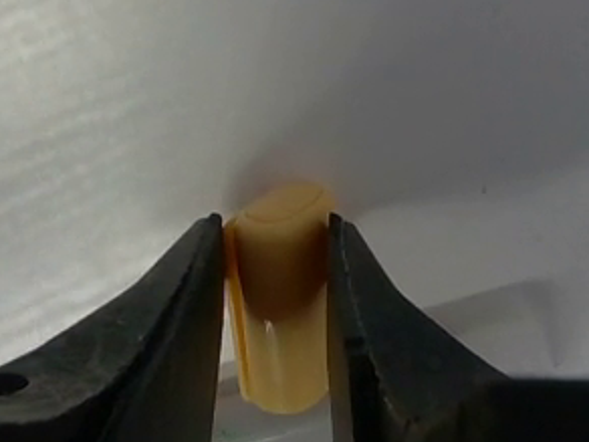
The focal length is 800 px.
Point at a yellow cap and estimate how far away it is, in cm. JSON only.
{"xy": [275, 241], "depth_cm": 14.0}
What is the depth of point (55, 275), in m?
0.161
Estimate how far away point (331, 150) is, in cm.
15.3
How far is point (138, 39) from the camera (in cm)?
14.5
